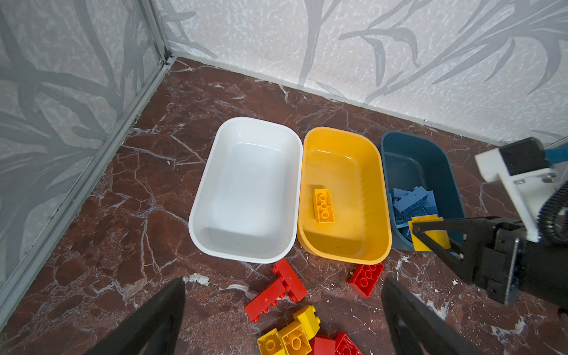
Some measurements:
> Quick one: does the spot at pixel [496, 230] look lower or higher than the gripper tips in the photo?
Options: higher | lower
higher
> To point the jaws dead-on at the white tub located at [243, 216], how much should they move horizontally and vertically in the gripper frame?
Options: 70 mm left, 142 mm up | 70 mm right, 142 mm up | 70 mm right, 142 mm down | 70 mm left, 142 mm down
70 mm left, 142 mm down
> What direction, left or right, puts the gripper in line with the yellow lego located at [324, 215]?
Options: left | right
right
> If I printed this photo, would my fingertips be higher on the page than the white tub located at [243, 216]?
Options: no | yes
no
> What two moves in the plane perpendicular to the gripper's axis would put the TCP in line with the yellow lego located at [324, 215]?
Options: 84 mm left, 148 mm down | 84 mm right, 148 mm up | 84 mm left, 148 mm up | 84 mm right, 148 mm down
84 mm right, 148 mm down
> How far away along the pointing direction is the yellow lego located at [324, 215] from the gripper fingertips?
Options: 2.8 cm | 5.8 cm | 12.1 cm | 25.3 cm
25.3 cm
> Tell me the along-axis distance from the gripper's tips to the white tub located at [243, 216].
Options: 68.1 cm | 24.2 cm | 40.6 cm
24.2 cm
